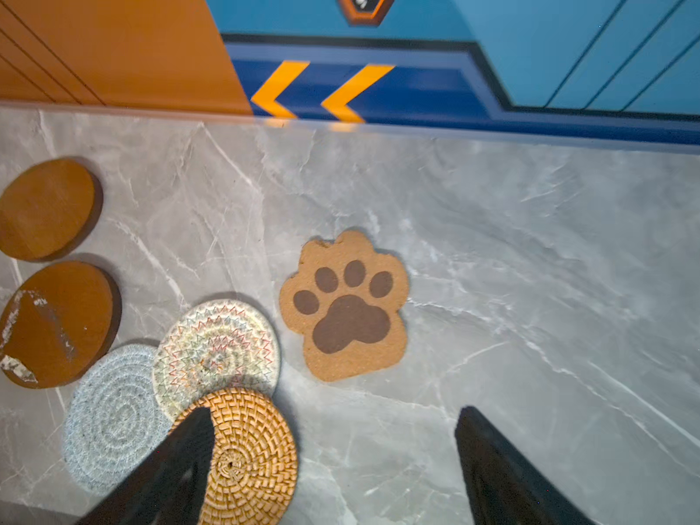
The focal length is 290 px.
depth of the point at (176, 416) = 0.24 m
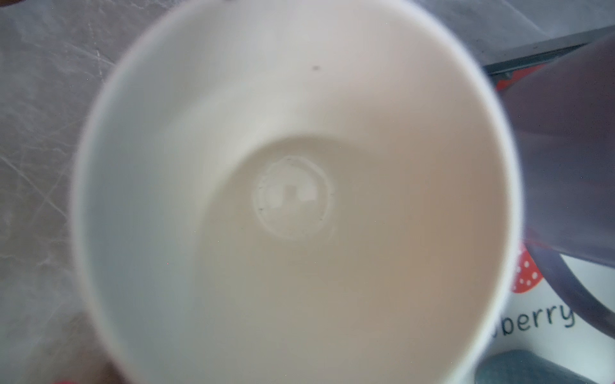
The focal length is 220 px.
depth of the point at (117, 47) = 0.15 m
